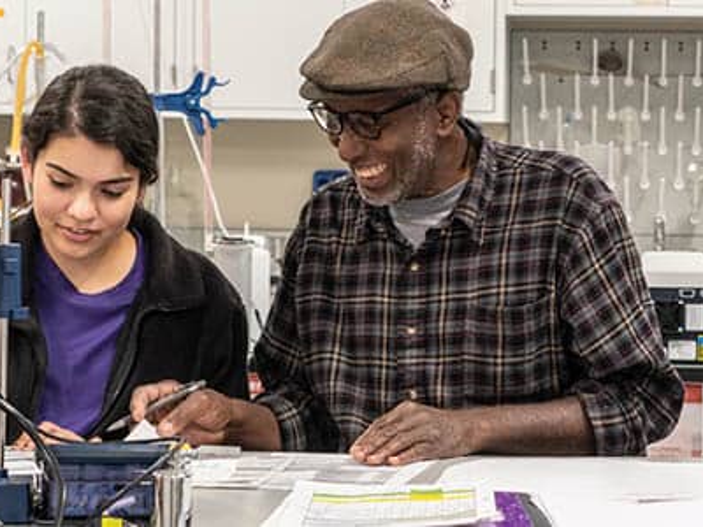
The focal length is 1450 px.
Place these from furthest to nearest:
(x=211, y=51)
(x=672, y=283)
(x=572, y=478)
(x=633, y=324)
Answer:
(x=211, y=51), (x=672, y=283), (x=633, y=324), (x=572, y=478)

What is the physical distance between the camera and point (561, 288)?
76.0 inches

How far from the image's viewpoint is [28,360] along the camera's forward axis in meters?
1.98

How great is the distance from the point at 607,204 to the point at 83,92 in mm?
750

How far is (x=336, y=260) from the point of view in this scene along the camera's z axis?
203cm

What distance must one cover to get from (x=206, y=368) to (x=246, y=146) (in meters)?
2.45

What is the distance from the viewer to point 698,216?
4.48 meters

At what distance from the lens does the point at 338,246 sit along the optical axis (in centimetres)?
204

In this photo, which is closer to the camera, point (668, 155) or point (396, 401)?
point (396, 401)

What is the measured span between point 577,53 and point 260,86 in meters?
1.00

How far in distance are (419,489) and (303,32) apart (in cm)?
286

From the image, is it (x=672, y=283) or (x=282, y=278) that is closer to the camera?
(x=282, y=278)

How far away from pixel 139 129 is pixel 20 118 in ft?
1.42

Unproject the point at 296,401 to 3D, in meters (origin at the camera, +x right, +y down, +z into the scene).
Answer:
(-0.08, 0.19, 2.00)

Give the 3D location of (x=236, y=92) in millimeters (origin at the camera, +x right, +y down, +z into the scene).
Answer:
(-334, -498, 4191)

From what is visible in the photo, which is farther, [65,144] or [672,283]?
[672,283]

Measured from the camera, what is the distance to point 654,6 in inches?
162

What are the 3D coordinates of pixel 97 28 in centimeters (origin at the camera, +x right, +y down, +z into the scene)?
(-71, -66, 401)

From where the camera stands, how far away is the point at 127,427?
1.87 m

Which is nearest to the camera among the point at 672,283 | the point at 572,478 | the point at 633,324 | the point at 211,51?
the point at 572,478

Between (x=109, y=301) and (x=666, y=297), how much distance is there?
1582 mm

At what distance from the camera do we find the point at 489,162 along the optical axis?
6.64ft

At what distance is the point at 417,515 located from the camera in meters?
1.34
